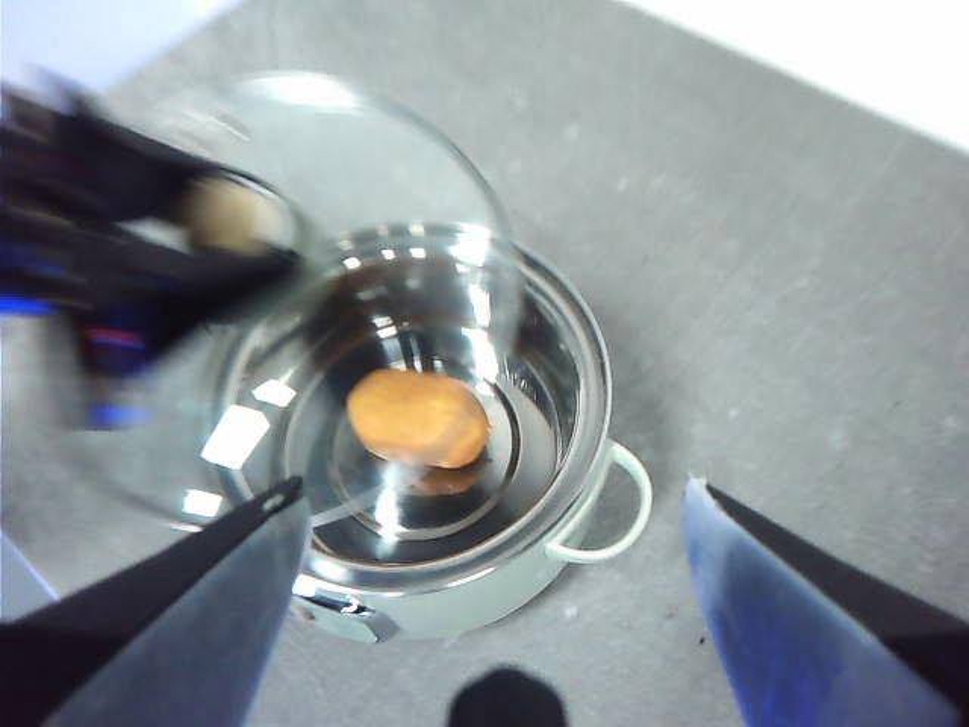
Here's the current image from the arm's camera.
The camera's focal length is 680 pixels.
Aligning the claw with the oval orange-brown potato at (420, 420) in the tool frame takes 4.6 centimetres to the left and 11.1 centimetres down.
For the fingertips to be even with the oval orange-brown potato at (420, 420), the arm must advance 25.8 centimetres.
